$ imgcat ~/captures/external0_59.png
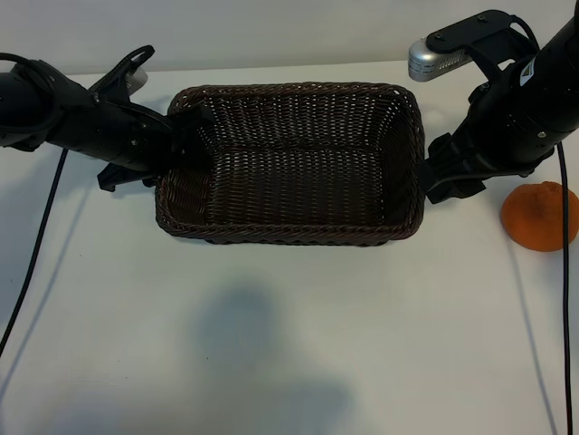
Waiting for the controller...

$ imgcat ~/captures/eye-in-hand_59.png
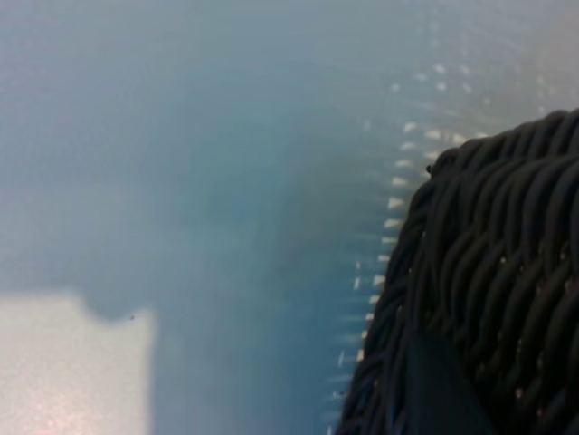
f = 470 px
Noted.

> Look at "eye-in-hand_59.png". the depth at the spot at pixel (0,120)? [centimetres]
about 11.7 centimeters
